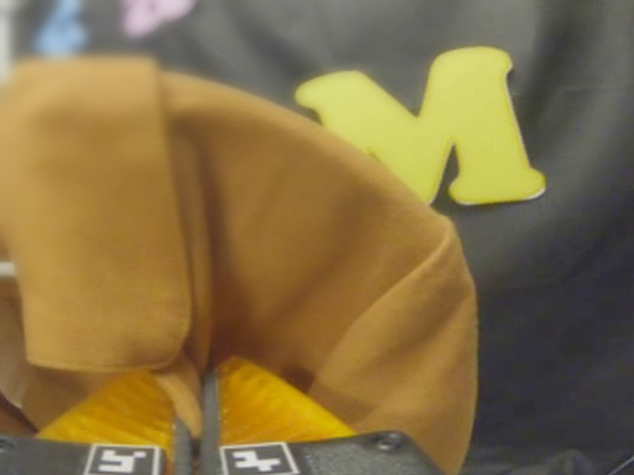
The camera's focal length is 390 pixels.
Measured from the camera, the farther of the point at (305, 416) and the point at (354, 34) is the point at (354, 34).
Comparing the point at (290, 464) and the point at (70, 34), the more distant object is the point at (70, 34).
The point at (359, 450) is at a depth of 75 mm.
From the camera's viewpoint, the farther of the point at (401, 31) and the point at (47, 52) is the point at (47, 52).
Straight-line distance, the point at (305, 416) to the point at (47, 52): 1118 mm.
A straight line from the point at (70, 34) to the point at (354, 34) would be 707 mm long.
